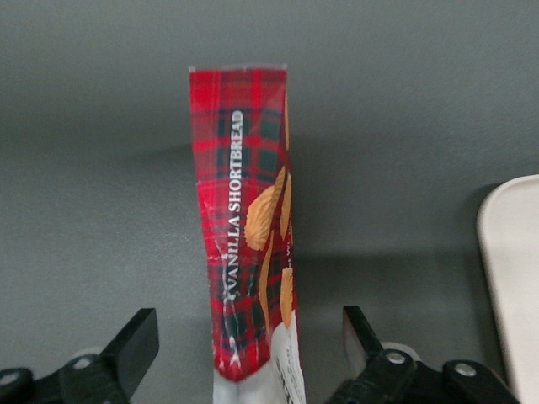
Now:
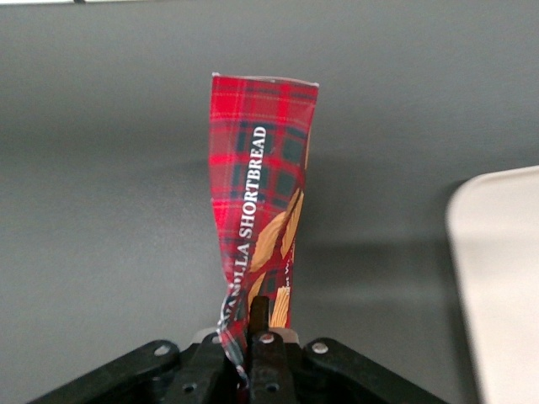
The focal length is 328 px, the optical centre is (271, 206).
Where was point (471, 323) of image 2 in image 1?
[507, 343]
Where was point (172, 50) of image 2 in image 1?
[179, 41]
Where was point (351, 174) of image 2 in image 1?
[373, 176]
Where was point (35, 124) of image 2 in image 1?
[28, 118]
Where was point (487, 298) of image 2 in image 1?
[524, 315]
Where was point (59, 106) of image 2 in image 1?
[55, 98]
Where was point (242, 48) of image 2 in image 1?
[254, 40]
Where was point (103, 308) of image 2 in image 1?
[96, 321]
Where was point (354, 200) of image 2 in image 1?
[375, 205]
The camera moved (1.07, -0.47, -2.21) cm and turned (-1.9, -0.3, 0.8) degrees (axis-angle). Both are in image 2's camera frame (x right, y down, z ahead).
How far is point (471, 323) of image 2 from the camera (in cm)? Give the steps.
Same point in image 1: (507, 343)
Lens distortion: small
With the camera's turn undone = (507, 343) rotated by (1.9, 0.3, -0.8) degrees = (508, 328)
Parallax in x = 508 - 471 = 37 px
Pixels from centre = 508 - 271 = 237 px
Depth = (focal length · move right - pixels from centre · move ahead) / parallax = (328 · 1.07 - 237 · (-2.21)) / 37 = (350.96 - (-523.77)) / 37 = 874.73 / 37 = 23.6 cm
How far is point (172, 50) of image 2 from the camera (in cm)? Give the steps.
Same point in image 1: (179, 41)
Lens distortion: small
With the camera's turn undone = (179, 41) rotated by (1.9, 0.3, -0.8) degrees = (177, 29)
Parallax in y = 29 - 50 = -21 px
Pixels from centre = 29 - 206 = -177 px
Depth = (focal length · move down - pixels from centre · move ahead) / parallax = (328 · (-0.47) - (-177) · (-2.21)) / (-21) = (-154.16 - 391.17) / (-21) = -545.33 / (-21) = 26.0 cm
